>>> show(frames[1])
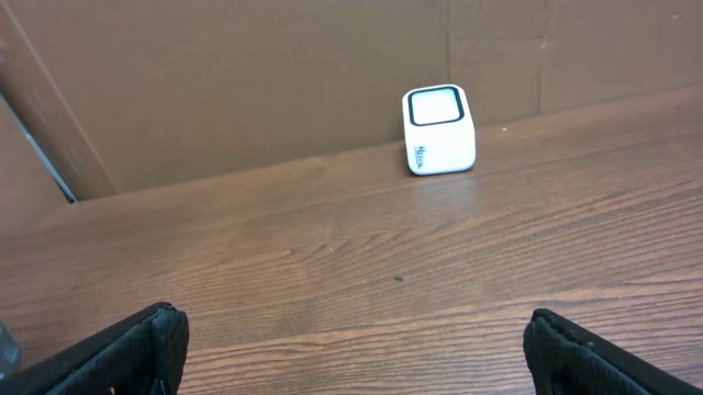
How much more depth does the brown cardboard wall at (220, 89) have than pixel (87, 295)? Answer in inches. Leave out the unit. 7.5
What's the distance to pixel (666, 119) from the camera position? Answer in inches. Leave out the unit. 20.1
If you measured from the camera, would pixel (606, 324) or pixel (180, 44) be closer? pixel (606, 324)
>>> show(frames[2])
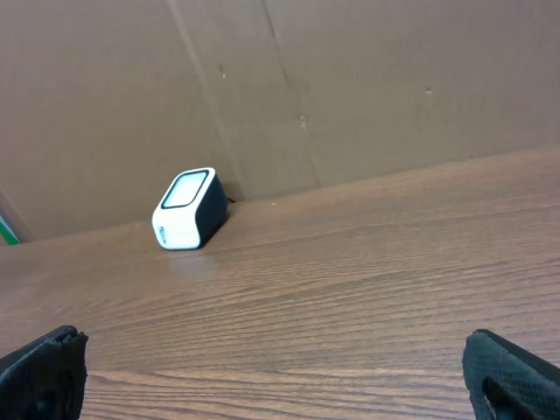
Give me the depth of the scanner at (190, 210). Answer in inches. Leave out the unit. 22.6
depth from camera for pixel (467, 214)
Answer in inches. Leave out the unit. 17.5
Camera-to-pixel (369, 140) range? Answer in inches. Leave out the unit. 23.4
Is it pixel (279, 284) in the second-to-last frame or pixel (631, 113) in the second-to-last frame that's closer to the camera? pixel (279, 284) in the second-to-last frame
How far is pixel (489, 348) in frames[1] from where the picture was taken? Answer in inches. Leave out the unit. 10.4
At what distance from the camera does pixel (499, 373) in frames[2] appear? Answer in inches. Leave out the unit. 3.1
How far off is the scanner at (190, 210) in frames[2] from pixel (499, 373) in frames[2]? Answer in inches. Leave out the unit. 20.8
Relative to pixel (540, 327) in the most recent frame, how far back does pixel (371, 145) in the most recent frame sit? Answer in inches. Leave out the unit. 12.4
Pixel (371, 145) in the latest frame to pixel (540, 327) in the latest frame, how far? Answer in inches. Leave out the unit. 14.7
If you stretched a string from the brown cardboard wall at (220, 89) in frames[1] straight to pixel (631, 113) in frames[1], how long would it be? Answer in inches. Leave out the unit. 26.0
